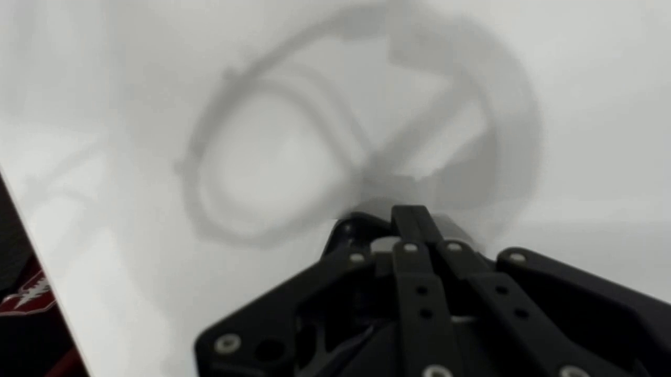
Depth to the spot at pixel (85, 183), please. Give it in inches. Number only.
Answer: 8.3
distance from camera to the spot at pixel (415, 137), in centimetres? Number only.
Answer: 18.9
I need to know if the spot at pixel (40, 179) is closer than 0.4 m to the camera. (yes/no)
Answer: yes
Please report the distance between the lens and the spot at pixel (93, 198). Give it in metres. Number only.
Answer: 0.213
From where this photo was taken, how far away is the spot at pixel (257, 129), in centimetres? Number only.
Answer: 19.6
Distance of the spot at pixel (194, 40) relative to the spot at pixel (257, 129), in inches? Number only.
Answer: 2.1
